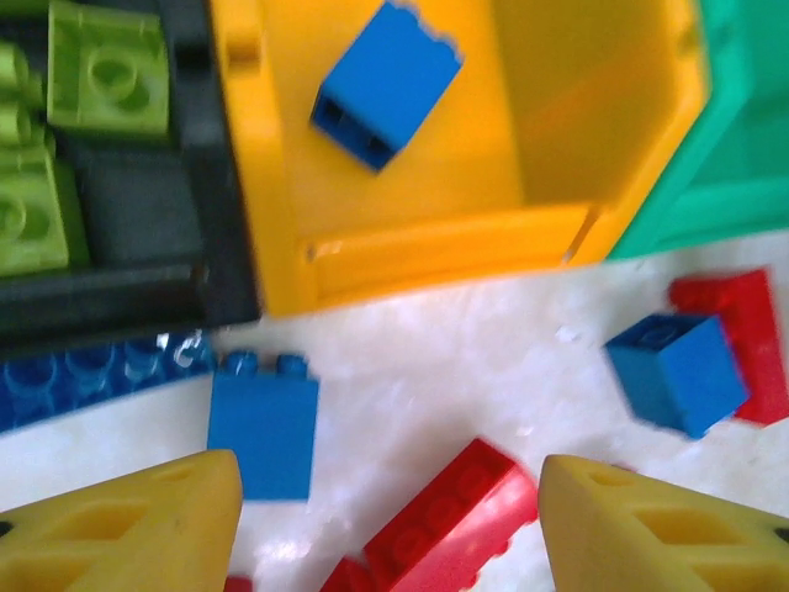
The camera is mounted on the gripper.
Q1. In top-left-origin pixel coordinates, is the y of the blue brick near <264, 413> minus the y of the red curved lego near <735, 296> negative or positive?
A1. positive

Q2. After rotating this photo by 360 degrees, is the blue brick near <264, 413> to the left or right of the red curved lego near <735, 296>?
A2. left

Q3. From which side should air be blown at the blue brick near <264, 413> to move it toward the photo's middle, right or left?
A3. left

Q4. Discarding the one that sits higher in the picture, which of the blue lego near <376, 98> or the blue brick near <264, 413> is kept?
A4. the blue brick

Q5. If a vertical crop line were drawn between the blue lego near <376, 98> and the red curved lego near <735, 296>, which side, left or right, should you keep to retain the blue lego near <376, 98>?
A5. left

